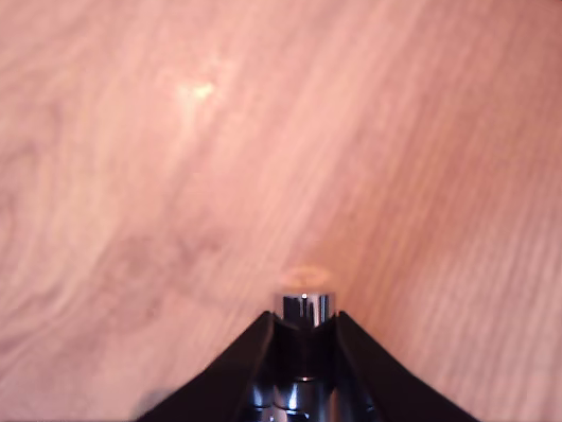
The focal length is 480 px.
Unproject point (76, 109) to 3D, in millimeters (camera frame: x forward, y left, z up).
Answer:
(138, 57, 28)

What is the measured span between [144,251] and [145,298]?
0.013 m

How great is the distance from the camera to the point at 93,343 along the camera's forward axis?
13.3 centimetres

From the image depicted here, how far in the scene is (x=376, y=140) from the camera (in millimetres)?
143

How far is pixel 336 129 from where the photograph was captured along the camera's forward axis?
0.143 metres

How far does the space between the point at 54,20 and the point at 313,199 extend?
0.088m

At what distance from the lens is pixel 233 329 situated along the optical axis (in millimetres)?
136

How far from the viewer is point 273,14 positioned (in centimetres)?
14.3

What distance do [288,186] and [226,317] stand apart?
4.2 cm

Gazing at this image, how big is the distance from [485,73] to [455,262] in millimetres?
58

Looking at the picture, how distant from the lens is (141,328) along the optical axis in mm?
135

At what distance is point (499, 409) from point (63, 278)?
0.431 ft

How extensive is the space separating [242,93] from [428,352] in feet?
0.307

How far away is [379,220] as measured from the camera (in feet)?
0.465

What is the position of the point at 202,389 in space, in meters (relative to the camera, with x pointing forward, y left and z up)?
(0.088, 0.014, -0.033)

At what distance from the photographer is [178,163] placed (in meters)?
0.139

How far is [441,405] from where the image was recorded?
0.082 metres

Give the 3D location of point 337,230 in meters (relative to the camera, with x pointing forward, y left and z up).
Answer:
(0.141, -0.017, -0.006)
